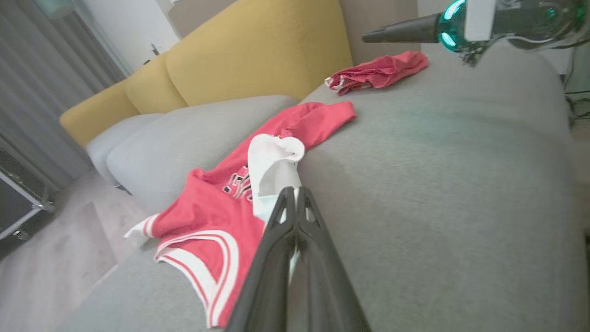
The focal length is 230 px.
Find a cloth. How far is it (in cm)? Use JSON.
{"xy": [378, 73], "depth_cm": 42.0}
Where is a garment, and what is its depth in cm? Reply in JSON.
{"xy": [208, 228], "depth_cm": 28.7}
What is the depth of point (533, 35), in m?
0.186
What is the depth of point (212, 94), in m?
1.220
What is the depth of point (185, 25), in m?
1.477
